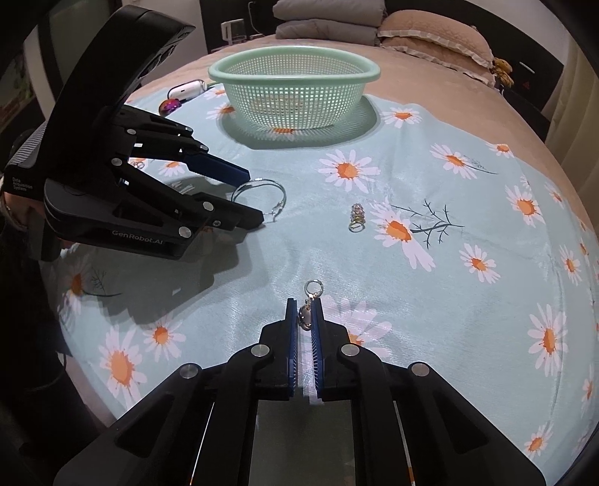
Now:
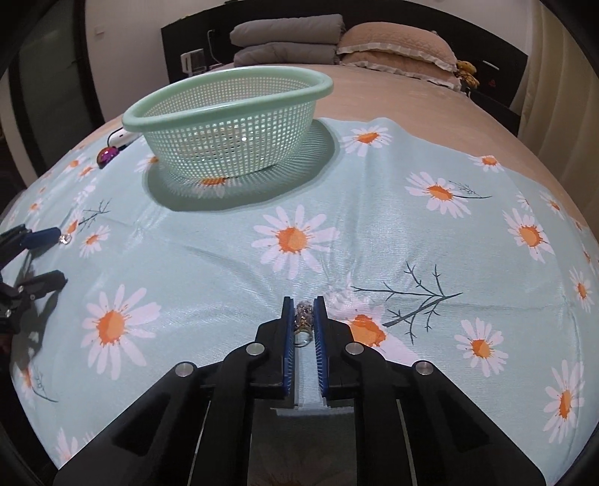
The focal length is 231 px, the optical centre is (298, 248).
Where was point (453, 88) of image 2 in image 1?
[487, 83]
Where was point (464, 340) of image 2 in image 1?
[466, 255]
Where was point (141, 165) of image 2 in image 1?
[211, 114]
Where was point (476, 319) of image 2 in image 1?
[475, 246]
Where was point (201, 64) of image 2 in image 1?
[241, 33]
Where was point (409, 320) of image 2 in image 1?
[427, 232]
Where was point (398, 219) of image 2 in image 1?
[422, 171]
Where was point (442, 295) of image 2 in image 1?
[449, 223]
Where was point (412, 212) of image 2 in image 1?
[432, 168]
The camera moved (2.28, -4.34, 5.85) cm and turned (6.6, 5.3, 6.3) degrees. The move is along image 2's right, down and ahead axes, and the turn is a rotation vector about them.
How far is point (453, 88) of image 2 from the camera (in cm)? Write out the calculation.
Same point in image 1: (487, 83)
Lens distortion: too large to triangulate
Depth by eye: about 75.7 cm
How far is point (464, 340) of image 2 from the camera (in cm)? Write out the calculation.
Same point in image 1: (466, 255)
Lens distortion: too large to triangulate
Depth by eye: about 9.8 cm
